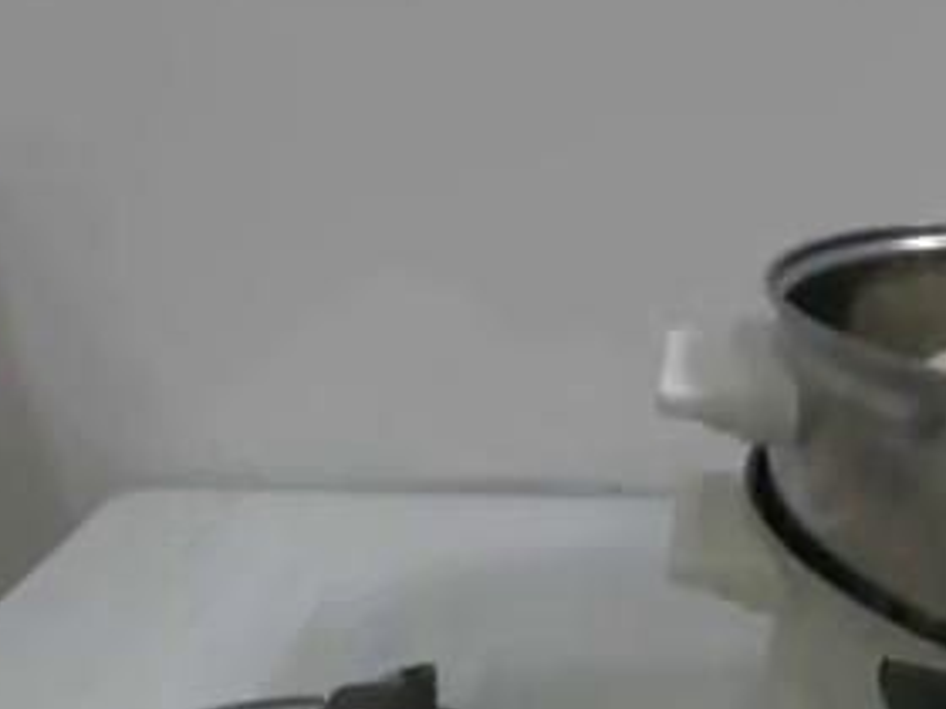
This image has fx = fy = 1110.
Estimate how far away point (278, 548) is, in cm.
66.0
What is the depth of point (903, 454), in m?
0.292
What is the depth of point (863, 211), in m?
0.681
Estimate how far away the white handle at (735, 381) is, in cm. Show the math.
Actual size ≈ 4.2 cm
Opposite edges: (660, 381), (792, 381)
Apparent size = 792 − 660 = 132 px
Depth = focal length × actual size ÷ apparent size = 1110 × 4.2 ÷ 132 = 35.3 cm
